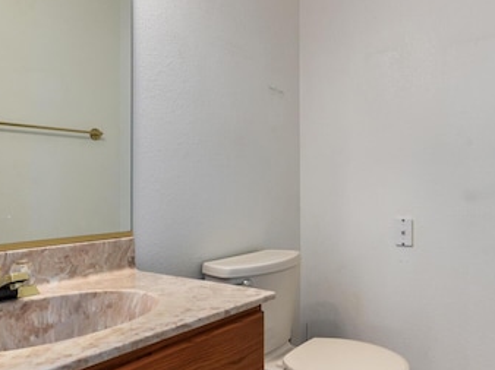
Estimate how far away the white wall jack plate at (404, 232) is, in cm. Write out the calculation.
Edge pixels: (404, 217), (404, 248)
Physical size ~ 13.5 cm
Size in the image = 248 - 217 = 31 px
Focal length ~ 410 px
Depth = focal length * physical size / size in the image = 410 * 13.5 / 31 = 178.5 cm
